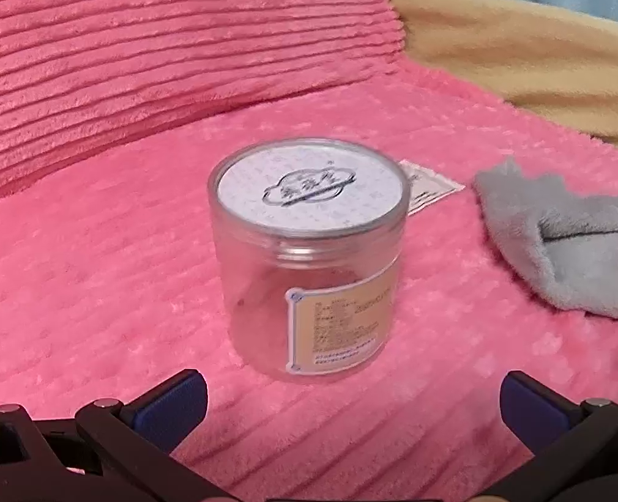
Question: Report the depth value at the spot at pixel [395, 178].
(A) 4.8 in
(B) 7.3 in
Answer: B

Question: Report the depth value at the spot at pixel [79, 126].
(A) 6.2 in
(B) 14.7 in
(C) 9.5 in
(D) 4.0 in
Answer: B

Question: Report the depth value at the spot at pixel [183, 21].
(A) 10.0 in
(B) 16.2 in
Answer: B

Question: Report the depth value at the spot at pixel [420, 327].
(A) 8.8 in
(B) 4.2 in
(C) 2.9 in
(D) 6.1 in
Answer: A

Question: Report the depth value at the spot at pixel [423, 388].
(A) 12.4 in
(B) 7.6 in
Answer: B

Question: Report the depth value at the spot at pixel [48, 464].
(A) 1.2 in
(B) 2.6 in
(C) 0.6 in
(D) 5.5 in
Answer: B

